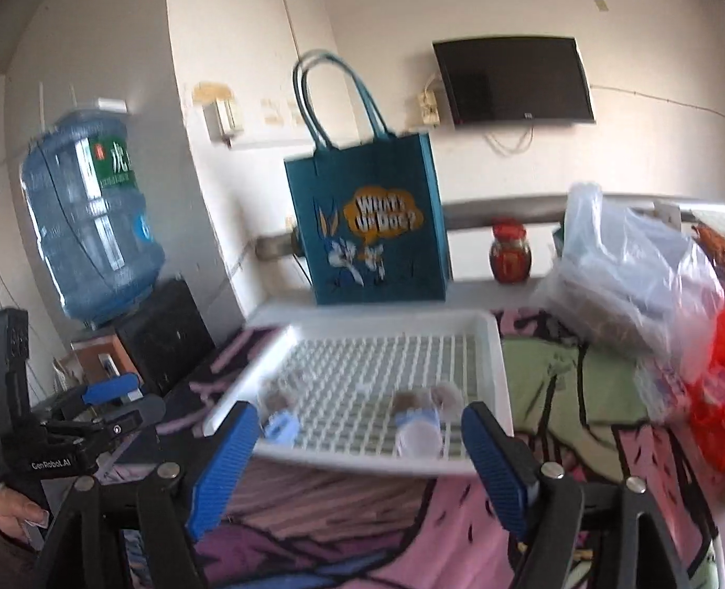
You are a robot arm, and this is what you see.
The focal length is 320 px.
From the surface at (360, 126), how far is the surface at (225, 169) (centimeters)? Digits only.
113.2

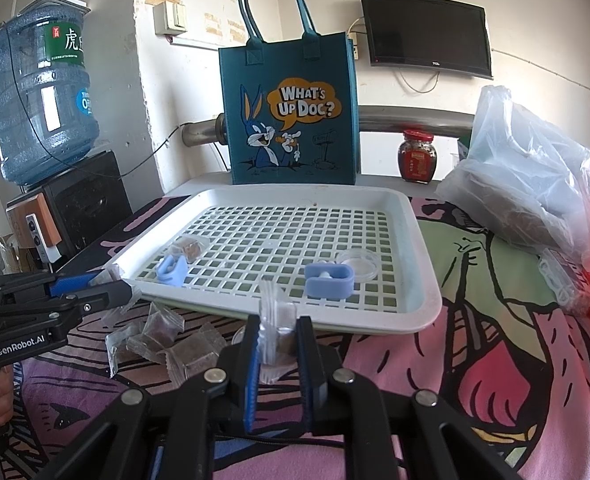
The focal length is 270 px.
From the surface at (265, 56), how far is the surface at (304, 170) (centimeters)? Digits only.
24.4

